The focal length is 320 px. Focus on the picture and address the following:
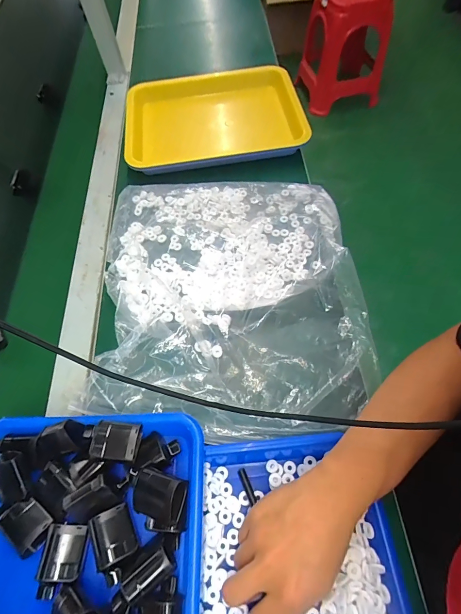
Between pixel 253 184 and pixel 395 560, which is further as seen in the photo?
pixel 253 184

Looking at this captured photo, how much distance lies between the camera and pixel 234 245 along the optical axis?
0.51 meters

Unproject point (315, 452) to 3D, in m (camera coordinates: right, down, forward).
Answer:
(0.095, 0.162, 0.360)

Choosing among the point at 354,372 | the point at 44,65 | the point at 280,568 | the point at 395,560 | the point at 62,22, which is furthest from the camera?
the point at 44,65

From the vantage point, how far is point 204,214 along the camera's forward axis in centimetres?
54.7

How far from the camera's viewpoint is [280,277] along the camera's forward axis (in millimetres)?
479

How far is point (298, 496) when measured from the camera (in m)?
0.29

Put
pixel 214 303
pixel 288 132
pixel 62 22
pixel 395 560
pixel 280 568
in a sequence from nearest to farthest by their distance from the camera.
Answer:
1. pixel 280 568
2. pixel 395 560
3. pixel 214 303
4. pixel 288 132
5. pixel 62 22

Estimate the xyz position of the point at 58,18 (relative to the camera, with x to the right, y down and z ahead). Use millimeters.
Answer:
(-743, -1246, 1400)

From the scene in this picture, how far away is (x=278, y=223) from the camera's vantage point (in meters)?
0.53

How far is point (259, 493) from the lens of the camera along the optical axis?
0.35 meters

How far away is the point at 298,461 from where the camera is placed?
36.1 centimetres

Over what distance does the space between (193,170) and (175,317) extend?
0.29 m

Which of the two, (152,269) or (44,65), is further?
(44,65)

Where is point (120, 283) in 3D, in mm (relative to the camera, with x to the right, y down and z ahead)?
(-162, -35, 478)

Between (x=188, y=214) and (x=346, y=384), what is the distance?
1.197ft

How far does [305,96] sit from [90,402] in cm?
237.5

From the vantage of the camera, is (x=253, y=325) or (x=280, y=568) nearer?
(x=280, y=568)

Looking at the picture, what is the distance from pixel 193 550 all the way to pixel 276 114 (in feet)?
2.56

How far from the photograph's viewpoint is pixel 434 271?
4.588 ft

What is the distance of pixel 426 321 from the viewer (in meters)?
1.37

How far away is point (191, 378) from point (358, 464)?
0.20 meters

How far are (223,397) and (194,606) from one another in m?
0.18
